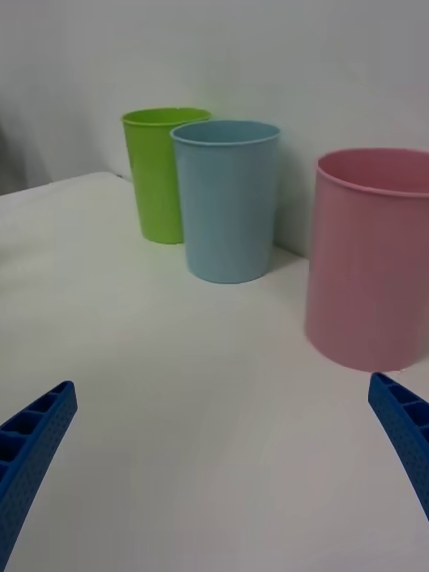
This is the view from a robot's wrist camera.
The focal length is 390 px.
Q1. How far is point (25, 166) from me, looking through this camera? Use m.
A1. 1.701 m

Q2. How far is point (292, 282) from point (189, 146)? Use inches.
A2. 10.3 in

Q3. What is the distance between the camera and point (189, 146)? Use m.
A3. 0.521 m

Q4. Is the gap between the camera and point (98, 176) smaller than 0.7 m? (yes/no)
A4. No

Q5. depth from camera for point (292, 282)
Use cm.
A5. 62.6 cm

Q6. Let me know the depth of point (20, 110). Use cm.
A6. 149.4 cm

